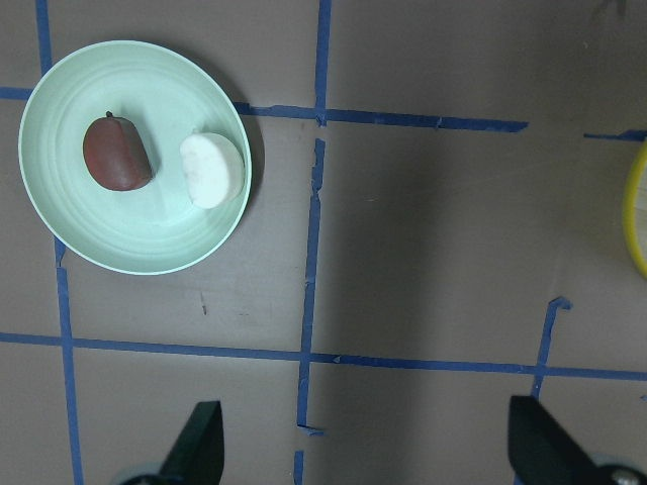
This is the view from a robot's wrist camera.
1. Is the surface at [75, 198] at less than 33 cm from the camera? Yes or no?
No
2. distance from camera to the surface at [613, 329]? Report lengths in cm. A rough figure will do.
47 cm
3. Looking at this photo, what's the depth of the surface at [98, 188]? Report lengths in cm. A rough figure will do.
43 cm
